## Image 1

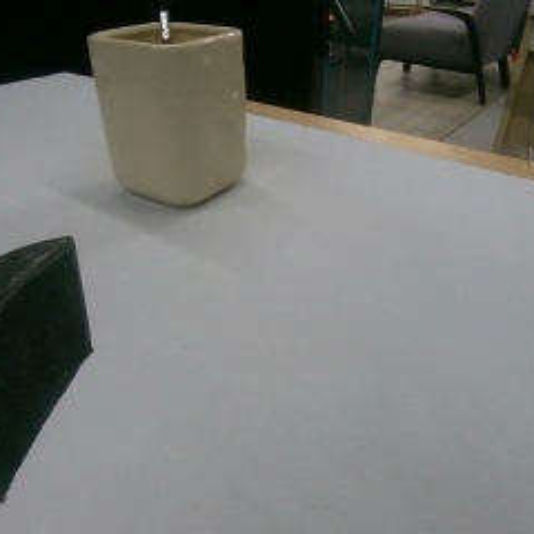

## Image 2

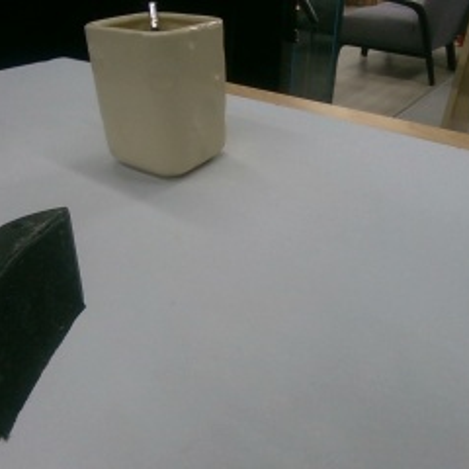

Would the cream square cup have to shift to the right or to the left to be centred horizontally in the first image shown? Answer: right
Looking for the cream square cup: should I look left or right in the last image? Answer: left
